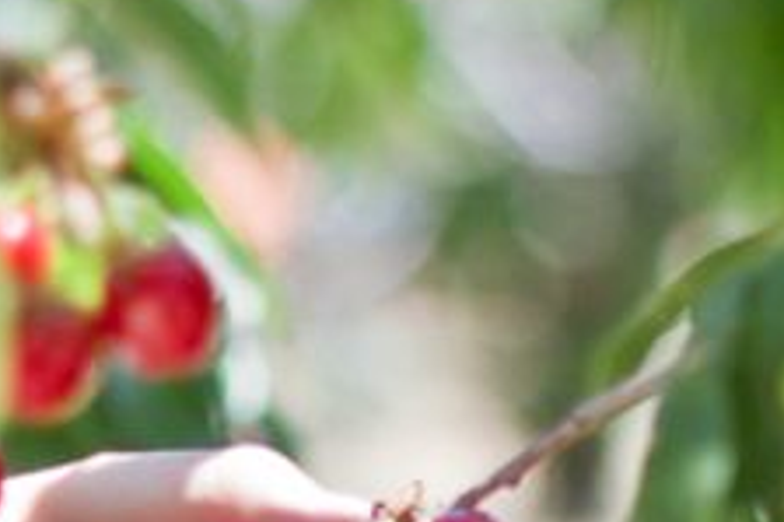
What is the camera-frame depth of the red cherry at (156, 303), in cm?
86.3
